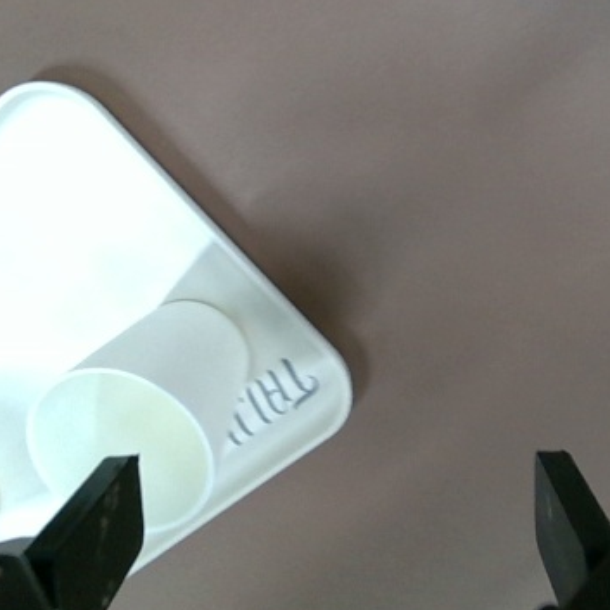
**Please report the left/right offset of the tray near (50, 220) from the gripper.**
14.8 cm to the left

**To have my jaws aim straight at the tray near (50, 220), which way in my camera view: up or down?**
Up

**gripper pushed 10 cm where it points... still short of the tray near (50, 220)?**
Yes

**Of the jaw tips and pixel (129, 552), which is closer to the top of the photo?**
The jaw tips

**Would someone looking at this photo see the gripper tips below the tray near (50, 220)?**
Yes

